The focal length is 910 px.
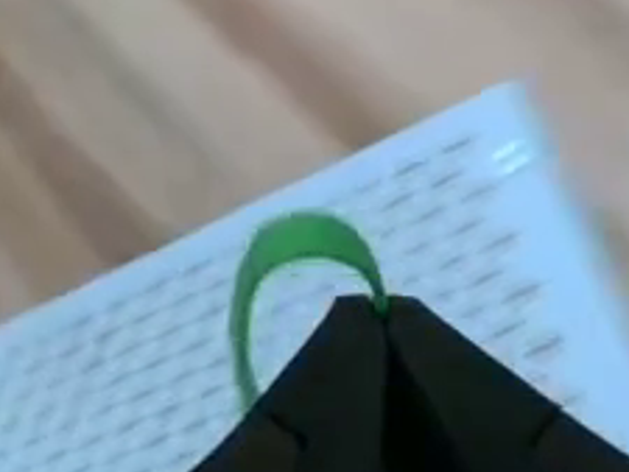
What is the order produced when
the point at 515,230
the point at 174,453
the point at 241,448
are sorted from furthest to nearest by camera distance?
the point at 174,453 > the point at 515,230 > the point at 241,448

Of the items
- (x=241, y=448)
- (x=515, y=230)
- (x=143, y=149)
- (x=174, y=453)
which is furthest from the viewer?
(x=143, y=149)

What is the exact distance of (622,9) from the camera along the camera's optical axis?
15.83 inches

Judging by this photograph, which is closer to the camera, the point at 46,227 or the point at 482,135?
the point at 482,135

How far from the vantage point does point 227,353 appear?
0.975 ft

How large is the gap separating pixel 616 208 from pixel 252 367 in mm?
185

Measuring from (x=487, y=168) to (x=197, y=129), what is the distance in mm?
239

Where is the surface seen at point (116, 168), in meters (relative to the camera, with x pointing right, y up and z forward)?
(-0.109, 0.037, 0.498)

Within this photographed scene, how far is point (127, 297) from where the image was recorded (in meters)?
0.32

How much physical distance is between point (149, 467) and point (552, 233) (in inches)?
5.87

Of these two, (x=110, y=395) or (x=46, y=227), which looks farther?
(x=46, y=227)

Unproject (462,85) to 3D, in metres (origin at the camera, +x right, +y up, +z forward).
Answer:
(0.069, 0.071, 0.427)

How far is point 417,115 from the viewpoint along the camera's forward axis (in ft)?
1.42

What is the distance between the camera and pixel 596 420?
251 mm

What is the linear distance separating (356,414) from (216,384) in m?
0.23

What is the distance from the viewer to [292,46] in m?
0.47

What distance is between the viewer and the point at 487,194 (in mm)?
272

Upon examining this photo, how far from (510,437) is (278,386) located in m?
0.02

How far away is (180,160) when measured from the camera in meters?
0.48

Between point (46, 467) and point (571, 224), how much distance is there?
194 millimetres

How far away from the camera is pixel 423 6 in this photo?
1.446 feet

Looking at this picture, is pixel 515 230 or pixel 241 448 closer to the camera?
pixel 241 448

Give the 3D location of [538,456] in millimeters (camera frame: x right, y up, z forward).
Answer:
(16, -16, 69)
